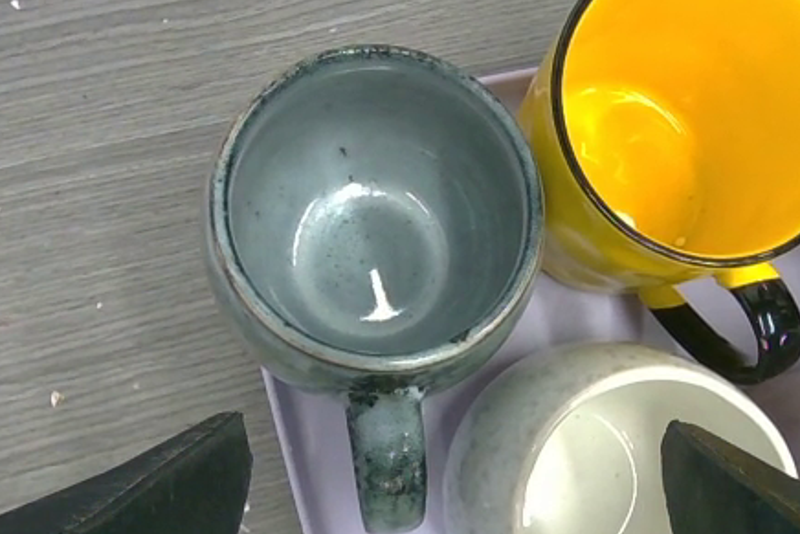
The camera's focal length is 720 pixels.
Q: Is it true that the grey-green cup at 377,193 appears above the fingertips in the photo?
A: Yes.
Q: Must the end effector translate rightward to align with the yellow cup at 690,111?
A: Yes
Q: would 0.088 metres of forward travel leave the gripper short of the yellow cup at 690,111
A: Yes
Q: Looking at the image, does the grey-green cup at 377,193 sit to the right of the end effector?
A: No
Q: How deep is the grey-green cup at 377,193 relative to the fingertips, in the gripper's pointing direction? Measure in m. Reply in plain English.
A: Projected onto the approach axis, the distance from the fingertips to the grey-green cup at 377,193 comes to 0.115 metres.
